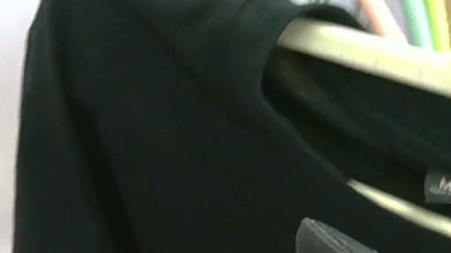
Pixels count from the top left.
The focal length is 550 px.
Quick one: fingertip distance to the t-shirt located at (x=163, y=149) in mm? roughly 124 millimeters
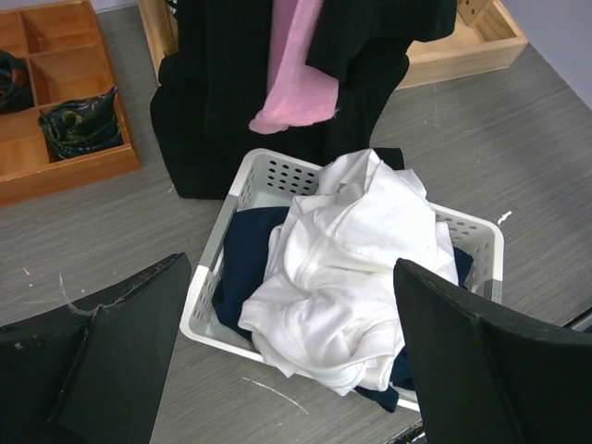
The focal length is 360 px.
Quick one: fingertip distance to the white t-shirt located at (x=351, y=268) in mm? roughly 185 millimeters
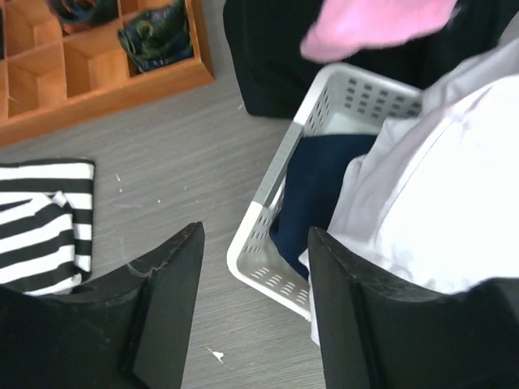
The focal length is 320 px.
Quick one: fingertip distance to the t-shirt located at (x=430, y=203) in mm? roughly 89 millimeters
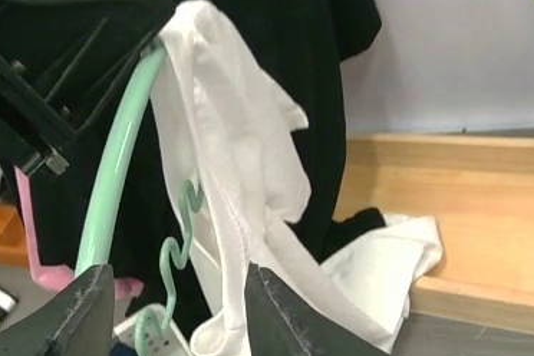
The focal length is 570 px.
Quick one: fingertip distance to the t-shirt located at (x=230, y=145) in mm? roughly 195 millimeters
